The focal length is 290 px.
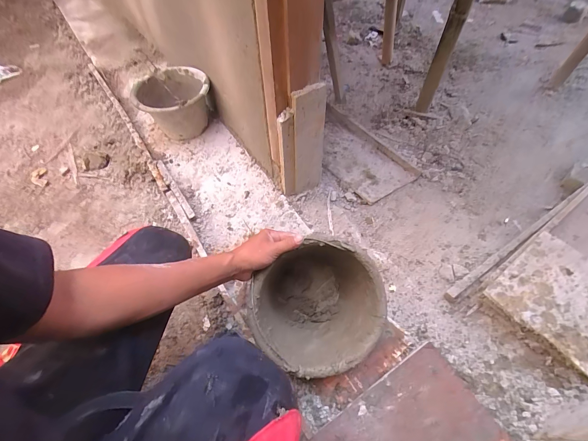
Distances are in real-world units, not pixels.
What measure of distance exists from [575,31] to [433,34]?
81.1cm

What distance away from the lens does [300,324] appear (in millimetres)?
669

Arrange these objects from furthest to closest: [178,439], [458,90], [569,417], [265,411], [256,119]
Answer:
1. [458,90]
2. [256,119]
3. [569,417]
4. [265,411]
5. [178,439]

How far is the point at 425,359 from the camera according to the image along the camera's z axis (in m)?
0.588

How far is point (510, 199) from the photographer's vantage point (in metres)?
1.052

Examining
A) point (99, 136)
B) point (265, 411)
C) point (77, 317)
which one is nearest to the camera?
point (265, 411)

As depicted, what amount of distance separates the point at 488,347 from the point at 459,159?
2.597ft

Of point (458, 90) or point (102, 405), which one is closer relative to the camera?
point (102, 405)

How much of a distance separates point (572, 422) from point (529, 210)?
75.3cm

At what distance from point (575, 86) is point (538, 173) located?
0.689 metres

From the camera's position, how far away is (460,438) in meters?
0.519

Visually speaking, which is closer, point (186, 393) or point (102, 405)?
point (186, 393)

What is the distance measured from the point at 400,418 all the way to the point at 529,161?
1.118m

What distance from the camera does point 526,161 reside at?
1.135m

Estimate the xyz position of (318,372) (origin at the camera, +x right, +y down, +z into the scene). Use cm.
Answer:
(4.6, 28.0, 52.8)

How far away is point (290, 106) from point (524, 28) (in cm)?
179.8

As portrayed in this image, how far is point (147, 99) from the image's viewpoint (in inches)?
38.80

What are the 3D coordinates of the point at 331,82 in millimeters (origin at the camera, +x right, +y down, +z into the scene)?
(206, -751, 1557)

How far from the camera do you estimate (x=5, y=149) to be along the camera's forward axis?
1.064 m

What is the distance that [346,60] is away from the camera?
1719mm

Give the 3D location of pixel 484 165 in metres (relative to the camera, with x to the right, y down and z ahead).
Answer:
(0.766, -0.222, 1.151)

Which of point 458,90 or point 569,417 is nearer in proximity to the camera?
point 569,417

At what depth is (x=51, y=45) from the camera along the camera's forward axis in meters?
1.715
